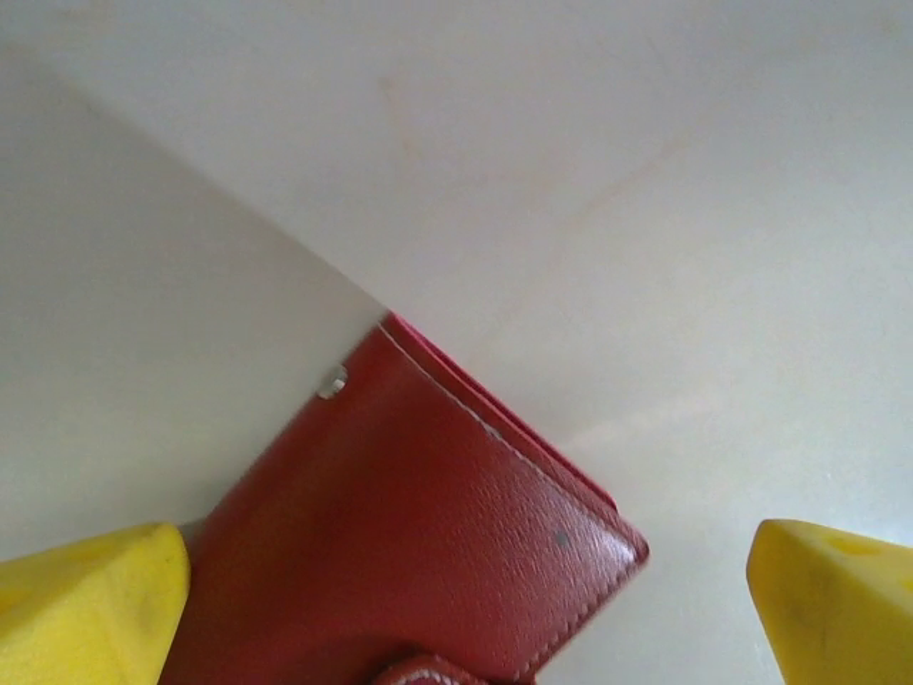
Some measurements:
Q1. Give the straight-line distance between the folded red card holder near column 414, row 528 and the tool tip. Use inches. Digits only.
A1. 0.6

